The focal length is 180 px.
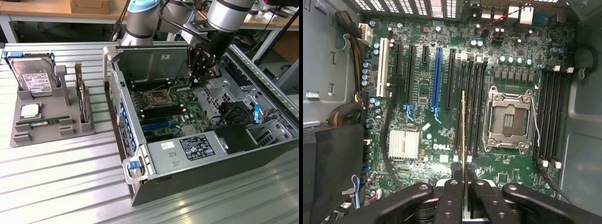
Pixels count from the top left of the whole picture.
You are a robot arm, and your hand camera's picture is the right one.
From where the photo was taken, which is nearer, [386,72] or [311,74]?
[311,74]

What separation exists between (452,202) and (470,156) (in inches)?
7.60

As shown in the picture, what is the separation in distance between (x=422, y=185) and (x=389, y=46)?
237mm

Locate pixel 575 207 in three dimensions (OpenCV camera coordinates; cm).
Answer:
(5.6, 4.2, 8.3)

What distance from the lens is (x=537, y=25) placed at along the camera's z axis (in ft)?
0.92

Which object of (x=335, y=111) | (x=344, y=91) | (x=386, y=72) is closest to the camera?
(x=335, y=111)

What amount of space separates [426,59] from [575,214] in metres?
0.25

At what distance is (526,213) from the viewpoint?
95mm

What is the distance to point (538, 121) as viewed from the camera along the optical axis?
0.931 ft

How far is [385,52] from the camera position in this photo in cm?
26.6

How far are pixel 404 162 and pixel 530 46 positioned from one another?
10.48 inches

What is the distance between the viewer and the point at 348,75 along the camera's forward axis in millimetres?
260

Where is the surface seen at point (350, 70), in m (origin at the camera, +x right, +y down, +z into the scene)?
(-0.145, -0.063, 0.261)

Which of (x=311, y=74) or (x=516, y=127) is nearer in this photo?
(x=311, y=74)

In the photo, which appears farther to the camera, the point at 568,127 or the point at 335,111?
the point at 568,127

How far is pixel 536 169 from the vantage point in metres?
0.29

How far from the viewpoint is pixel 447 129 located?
0.944 ft

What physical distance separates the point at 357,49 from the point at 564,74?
1.010 feet

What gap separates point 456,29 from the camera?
0.28 metres

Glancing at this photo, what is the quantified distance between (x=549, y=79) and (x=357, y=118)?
0.29 meters

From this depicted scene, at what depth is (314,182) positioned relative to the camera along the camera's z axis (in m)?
0.17

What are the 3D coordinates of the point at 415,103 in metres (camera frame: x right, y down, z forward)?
(-0.057, -0.017, 0.285)

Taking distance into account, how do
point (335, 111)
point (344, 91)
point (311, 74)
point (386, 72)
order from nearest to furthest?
point (311, 74) → point (335, 111) → point (344, 91) → point (386, 72)
